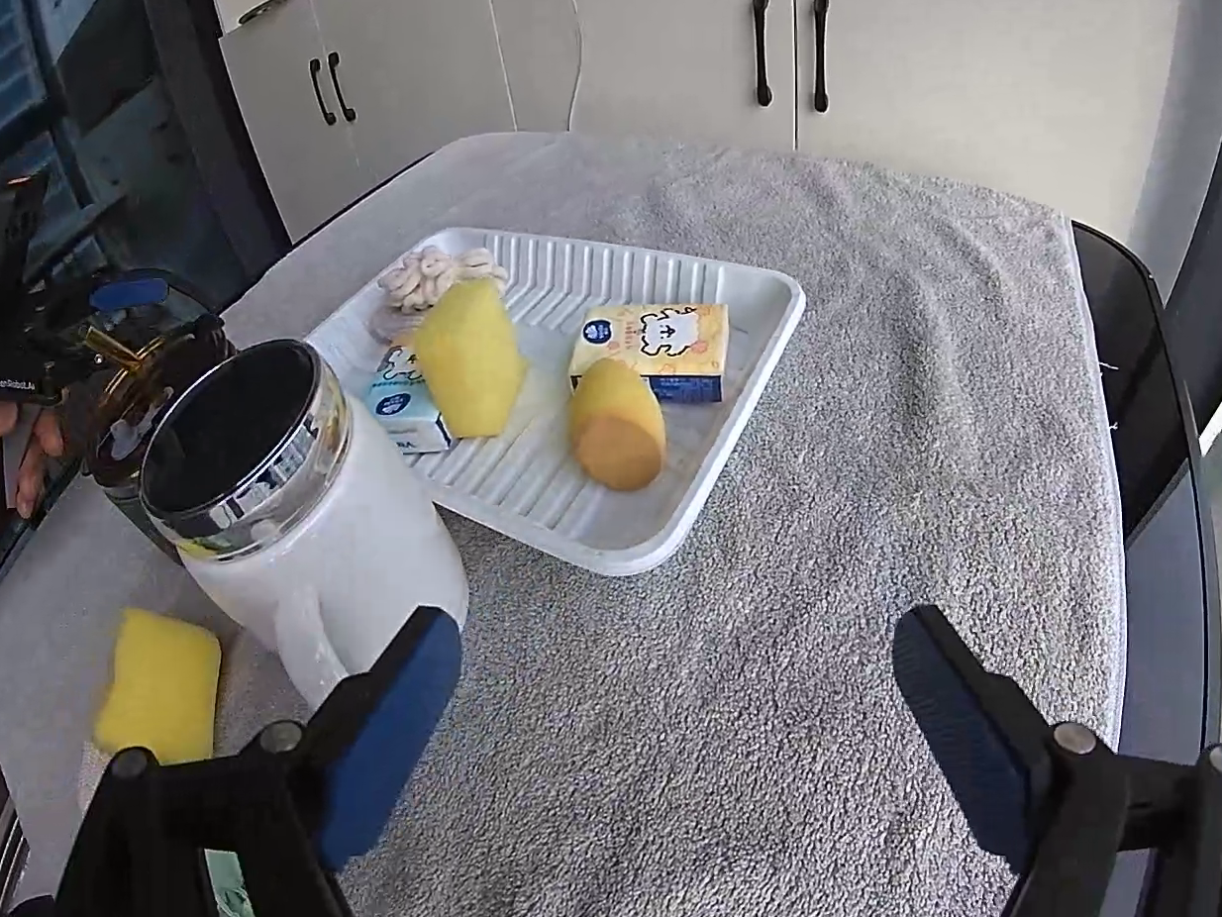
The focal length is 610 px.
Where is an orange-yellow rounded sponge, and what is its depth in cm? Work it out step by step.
Pixel: (619, 424)
Endpoints: (603, 357), (628, 492)
Size in the image = √((628 − 603)² + (492 − 357)²) = 137 px
True size ≈ 6.0 cm
Distance from the camera = focal length × true size ÷ size in the image = 610 × 6.0 ÷ 137 = 26.7 cm
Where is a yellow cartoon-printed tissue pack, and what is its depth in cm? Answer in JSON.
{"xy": [663, 350], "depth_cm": 28.6}
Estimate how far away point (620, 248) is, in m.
0.35
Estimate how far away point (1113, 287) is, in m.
0.36
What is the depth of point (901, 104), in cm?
51.1
